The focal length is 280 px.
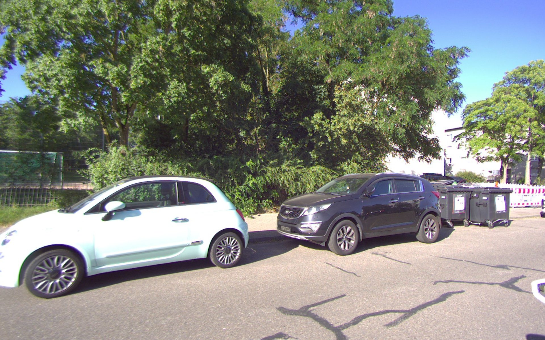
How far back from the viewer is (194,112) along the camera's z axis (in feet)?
28.8

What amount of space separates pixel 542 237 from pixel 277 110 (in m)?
11.2

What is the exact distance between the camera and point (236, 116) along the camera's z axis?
32.3 feet

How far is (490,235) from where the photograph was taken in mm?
7429

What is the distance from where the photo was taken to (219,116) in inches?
393

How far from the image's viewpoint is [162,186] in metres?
4.35

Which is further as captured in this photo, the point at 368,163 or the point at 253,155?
the point at 368,163

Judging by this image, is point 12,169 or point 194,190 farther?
point 12,169

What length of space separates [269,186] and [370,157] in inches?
184

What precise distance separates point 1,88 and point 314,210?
49954mm

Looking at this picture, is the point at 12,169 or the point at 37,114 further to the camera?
the point at 12,169

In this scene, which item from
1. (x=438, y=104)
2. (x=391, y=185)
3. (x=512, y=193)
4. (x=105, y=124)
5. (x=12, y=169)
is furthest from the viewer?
(x=512, y=193)

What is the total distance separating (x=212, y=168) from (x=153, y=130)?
251 inches

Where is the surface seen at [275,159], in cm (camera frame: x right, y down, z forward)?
(3, -45, 1079)

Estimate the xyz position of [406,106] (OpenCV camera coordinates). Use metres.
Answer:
(4.80, -2.27, 10.12)

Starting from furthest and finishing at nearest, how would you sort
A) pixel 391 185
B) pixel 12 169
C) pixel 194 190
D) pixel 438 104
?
pixel 12 169, pixel 438 104, pixel 391 185, pixel 194 190

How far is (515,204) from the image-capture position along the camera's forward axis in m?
14.9

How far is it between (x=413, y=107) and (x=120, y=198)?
9.99 metres

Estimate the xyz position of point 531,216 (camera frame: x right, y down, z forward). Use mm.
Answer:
(10744, 1774, 11703)

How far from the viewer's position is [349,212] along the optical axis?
18.2 ft

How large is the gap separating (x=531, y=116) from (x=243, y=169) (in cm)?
4121

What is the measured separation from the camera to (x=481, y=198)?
9.21 metres

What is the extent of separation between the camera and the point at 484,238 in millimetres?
7014
